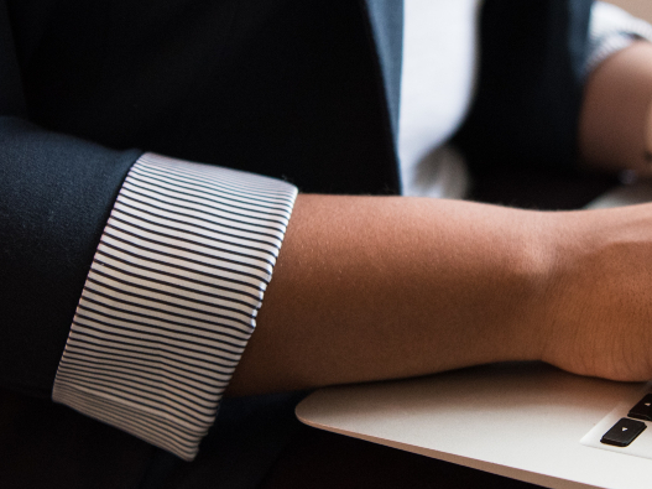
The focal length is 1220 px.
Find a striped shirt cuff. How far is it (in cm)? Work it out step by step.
Position in the image: (172, 297)
Edges: (121, 427), (223, 170)
Size in the image = sqrt((223 - 121)^2 + (427 - 170)^2) = 277 px
True size ≈ 9.9 cm
Distance from the camera = focal length * true size / size in the image = 1220 * 9.9 / 277 = 43.6 cm
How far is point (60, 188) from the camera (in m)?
0.429
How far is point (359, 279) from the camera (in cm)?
44.2
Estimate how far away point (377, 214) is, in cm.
45.9
